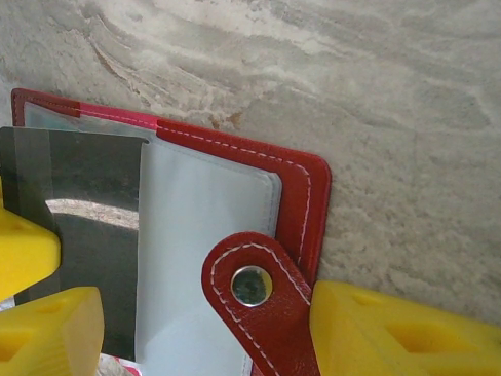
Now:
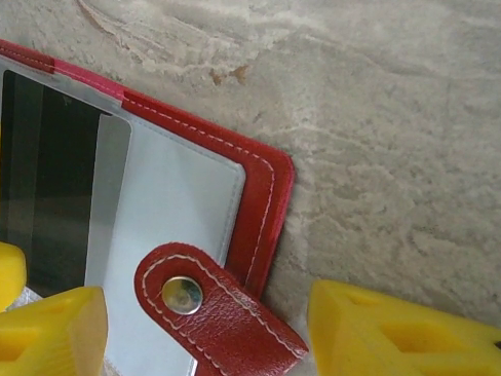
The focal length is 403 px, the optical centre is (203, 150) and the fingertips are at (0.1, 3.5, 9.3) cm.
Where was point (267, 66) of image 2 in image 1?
[258, 113]
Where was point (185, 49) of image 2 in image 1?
[187, 96]
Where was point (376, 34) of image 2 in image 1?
[351, 89]
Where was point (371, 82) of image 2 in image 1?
[348, 132]
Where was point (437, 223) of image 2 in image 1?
[411, 263]
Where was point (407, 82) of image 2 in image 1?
[379, 133]
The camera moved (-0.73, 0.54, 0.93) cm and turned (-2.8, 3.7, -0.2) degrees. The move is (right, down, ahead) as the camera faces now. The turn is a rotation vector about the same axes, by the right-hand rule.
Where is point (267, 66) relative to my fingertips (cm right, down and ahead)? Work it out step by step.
Match in image 1: (258, 113)
Lens distortion: small
Corrected for the turn = (258, 113) rotated by (2.8, -3.7, 0.2) degrees = (232, 93)
Parallax in x = 232 - 267 = -35 px
Pixels from centre = 232 - 203 = 29 px
Depth = (focal length * move right - pixels from centre * move ahead) / parallax = (403 * (-0.73) - 29 * 0.93) / (-35) = (-294.19 - 26.97) / (-35) = -321.16 / (-35) = 9.2 cm
Right of the camera = (x - centre x) * depth / focal length = (267 - 203) * 9.2 / 403 = 1.5 cm
Down from the camera = (y - centre y) * depth / focal length = (66 - 150) * 9.2 / 403 = -1.9 cm
From the fingertips = (right, down, depth) - fingertips = (1.5, -1.9, 9.2) - (0.1, 3.5, 9.3) = (1.4, -5.4, -0.1) cm
Between the fingers? no
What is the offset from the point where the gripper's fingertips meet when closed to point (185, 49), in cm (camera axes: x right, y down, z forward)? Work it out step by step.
Match in image 1: (187, 96)
Lens distortion: small
Corrected for the turn = (187, 96) rotated by (2.8, -3.7, 0.2) degrees = (161, 75)
Parallax in y = 75 - 49 = 26 px
Pixels from centre = 75 - 150 = -75 px
Depth = (focal length * move down - pixels from centre * move ahead) / parallax = (403 * 0.54 - (-75) * 0.93) / 26 = (217.62 - (-69.75)) / 26 = 287.37 / 26 = 11.1 cm
Right of the camera = (x - centre x) * depth / focal length = (185 - 203) * 11.1 / 403 = -0.5 cm
Down from the camera = (y - centre y) * depth / focal length = (49 - 150) * 11.1 / 403 = -2.8 cm
From the fingertips = (right, down, depth) - fingertips = (-0.5, -2.8, 11.1) - (0.1, 3.5, 9.3) = (-0.6, -6.3, 1.8) cm
Between the fingers? no
